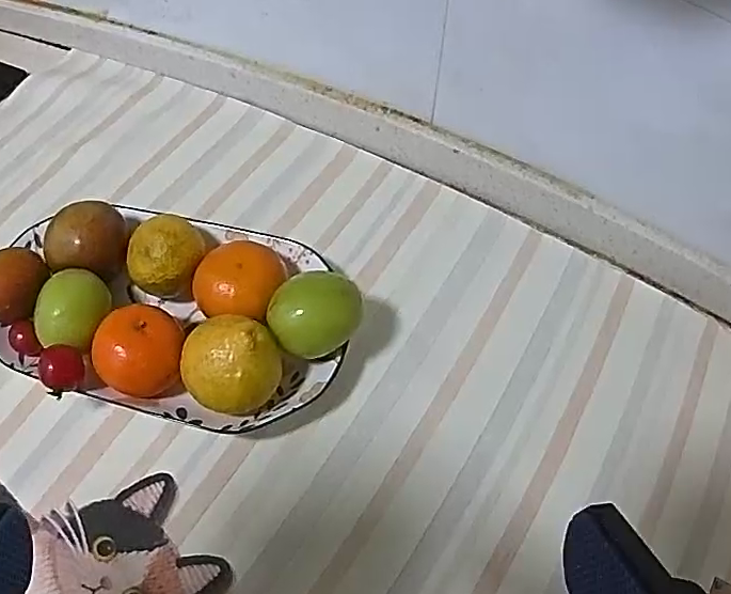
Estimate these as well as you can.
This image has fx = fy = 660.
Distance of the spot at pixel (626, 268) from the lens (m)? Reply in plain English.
Around 0.52 m.

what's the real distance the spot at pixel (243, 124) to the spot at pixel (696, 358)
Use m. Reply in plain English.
Around 0.44 m.

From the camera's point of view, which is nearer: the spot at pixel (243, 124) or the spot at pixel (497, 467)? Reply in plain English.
That's the spot at pixel (497, 467).

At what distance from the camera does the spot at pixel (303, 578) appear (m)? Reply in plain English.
Close to 0.37 m.

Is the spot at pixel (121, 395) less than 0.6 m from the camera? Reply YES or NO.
YES

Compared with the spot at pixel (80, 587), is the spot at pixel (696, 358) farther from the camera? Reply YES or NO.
YES

